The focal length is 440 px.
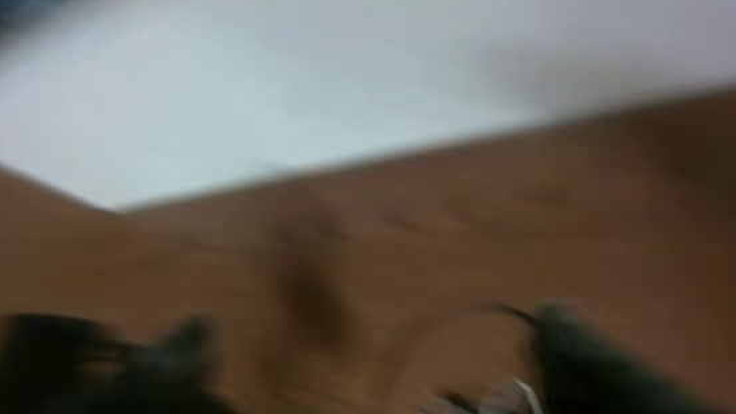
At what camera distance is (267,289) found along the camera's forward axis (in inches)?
25.07

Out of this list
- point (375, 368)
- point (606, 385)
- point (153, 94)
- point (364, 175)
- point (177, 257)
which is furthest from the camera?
point (177, 257)

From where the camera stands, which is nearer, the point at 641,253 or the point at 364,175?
the point at 641,253

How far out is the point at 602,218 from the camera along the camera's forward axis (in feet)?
1.546

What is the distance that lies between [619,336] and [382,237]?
0.287m

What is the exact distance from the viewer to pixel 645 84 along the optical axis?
476 millimetres

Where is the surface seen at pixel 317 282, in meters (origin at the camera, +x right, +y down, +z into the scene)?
(-0.069, 0.104, 0.602)

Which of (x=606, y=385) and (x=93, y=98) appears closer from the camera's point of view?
(x=606, y=385)

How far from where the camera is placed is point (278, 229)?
672 mm

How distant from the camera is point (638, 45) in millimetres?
430

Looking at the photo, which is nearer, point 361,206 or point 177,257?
point 361,206

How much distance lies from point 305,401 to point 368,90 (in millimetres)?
387

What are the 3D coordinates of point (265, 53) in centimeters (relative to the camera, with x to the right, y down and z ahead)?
(-11.4, -17.1, 47.7)

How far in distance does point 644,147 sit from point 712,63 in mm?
101

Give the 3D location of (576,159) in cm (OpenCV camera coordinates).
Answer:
(24.3, -5.6, 50.8)

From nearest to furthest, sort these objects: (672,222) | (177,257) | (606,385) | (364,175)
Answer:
(606,385) < (672,222) < (364,175) < (177,257)

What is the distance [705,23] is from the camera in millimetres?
403

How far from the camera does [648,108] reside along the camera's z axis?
1.617 feet

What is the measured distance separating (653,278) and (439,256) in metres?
0.219

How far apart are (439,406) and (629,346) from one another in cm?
19.6

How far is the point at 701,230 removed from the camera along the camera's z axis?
1.401ft

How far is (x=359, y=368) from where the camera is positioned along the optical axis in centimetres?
52.7

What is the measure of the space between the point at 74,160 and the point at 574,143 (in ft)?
2.547
